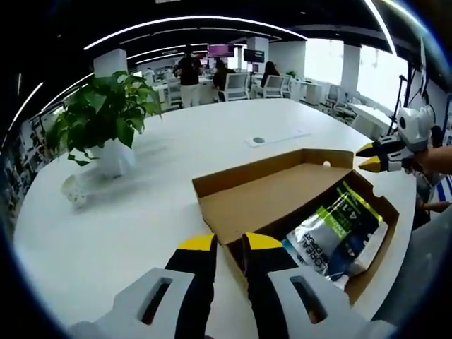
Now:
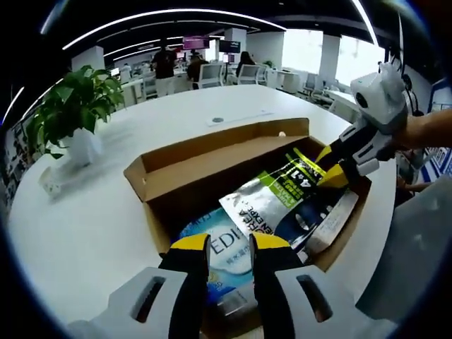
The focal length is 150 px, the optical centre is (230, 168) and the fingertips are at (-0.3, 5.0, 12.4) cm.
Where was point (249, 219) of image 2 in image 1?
[310, 250]
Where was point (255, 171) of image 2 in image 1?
[315, 207]
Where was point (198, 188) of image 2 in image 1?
[269, 222]
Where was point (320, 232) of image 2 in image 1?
[360, 259]
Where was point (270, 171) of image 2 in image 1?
[327, 206]
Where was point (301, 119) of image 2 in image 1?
[346, 152]
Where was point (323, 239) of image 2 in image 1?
[362, 263]
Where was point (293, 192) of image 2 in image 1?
[344, 224]
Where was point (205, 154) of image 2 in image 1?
[257, 180]
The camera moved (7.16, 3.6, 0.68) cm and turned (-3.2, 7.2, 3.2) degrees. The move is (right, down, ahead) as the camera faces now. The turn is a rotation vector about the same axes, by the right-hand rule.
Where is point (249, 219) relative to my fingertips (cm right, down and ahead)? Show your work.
Same point in image 1: (310, 250)
Lens distortion: too large to triangulate
Depth by eye ≈ 17.5 cm
Right of the camera ≈ 2.2 cm
Down from the camera ≈ 6.3 cm
Offset = (right, down, depth) - fingertips = (2.2, 6.3, 17.5) - (-0.3, 5.0, 12.4) = (2.5, 1.3, 5.1) cm
Between the fingers? no
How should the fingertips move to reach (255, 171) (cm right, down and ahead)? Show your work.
Same point in image 1: (315, 207)
Lens distortion: too large to triangulate
Depth by eye ≈ 21.3 cm
Right of the camera = (x - centre x) * depth / focal length = (255 - 230) * 21.3 / 150 = 3.5 cm
Down from the camera = (y - centre y) * depth / focal length = (171 - 168) * 21.3 / 150 = 0.4 cm
Offset = (right, down, depth) - fingertips = (3.5, 0.4, 21.3) - (-0.3, 5.0, 12.4) = (3.8, -4.6, 8.9) cm
Between the fingers? no
